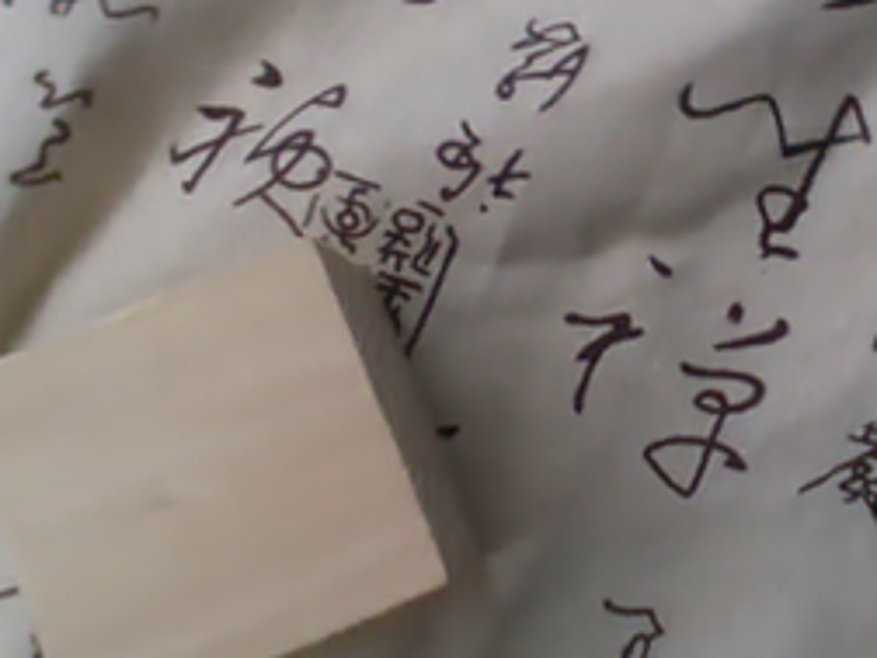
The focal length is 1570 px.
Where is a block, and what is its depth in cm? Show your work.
Pixel: (196, 443)
Endpoints: (143, 305), (282, 651)
Apparent size = sqrt((282 - 143)**2 + (651 - 305)**2) = 373 px
Actual size ~ 5.7 cm
Distance from the camera = focal length * actual size / apparent size = 1570 * 5.7 / 373 = 24.0 cm
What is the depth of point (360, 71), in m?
0.30
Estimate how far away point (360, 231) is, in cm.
29.4
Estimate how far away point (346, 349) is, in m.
0.24
